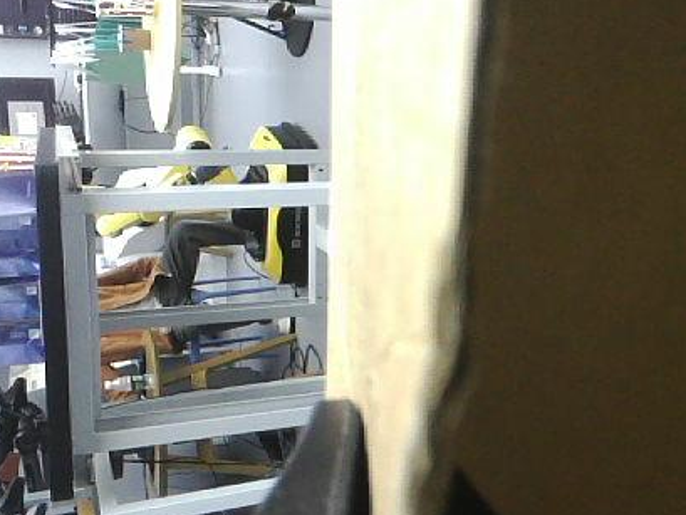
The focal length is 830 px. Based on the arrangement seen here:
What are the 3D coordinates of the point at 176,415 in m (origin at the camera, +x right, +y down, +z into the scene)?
(-0.375, 0.357, 1.897)

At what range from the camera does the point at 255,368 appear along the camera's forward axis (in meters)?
3.635

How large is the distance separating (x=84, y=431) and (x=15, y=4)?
3833mm

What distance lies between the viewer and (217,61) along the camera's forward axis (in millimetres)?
4724

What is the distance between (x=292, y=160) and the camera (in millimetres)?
2955

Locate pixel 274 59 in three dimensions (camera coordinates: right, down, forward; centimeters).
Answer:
(-30.1, -87.1, 363.7)

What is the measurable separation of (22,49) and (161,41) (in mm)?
2862

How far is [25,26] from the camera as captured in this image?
194.22 inches

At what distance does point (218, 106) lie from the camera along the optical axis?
15.357ft

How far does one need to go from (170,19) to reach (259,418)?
45.34 inches

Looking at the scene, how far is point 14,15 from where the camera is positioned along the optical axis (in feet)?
16.126

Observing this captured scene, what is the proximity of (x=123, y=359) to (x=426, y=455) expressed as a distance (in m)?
3.453

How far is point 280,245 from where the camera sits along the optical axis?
327.7cm

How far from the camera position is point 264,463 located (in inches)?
155.34

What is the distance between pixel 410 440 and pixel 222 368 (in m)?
3.528

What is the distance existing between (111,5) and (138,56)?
1.531 ft

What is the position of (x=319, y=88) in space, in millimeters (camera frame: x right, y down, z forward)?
(-87, -632, 3077)

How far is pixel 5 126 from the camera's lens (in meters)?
4.985
